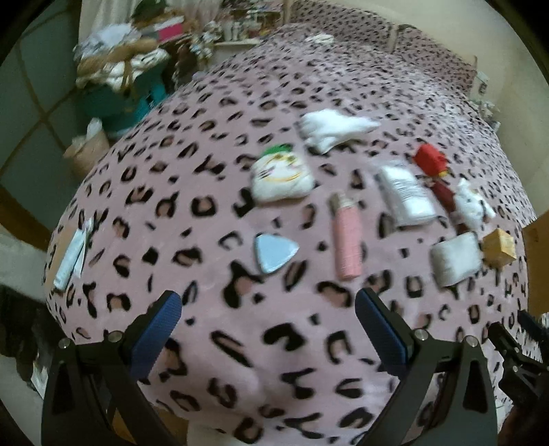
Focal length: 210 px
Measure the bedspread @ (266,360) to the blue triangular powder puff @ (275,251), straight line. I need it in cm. 11.3 cm
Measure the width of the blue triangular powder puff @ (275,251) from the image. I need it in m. 0.041 m
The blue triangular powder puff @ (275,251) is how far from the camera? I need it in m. 0.221 m
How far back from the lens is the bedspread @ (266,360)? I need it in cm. 17.8 cm
